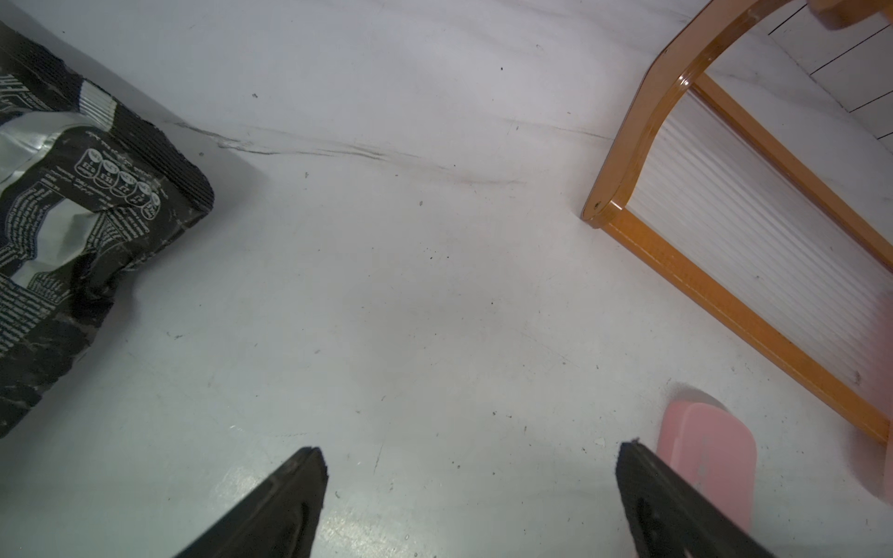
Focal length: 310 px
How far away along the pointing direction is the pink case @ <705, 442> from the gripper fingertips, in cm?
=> approx. 10.2 centimeters
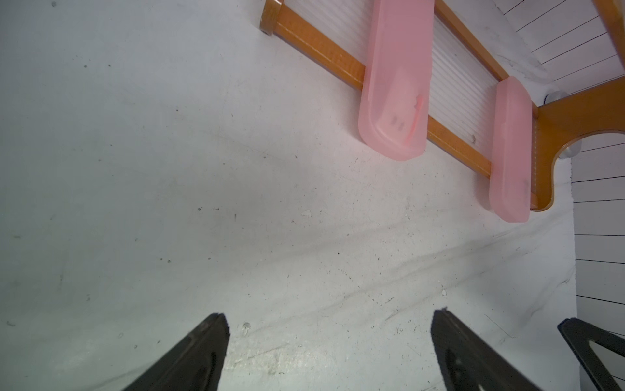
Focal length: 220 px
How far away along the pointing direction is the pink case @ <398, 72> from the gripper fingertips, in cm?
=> approx. 17.4 centimeters
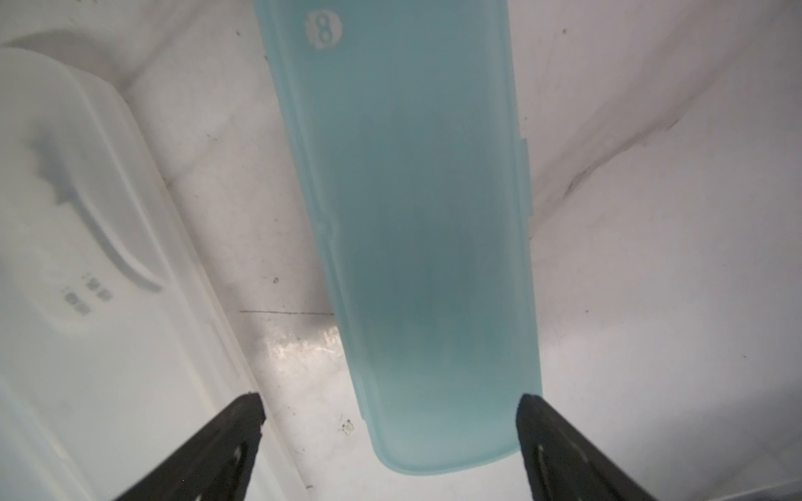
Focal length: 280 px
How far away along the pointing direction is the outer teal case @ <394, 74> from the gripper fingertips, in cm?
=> approx. 5.2 centimeters
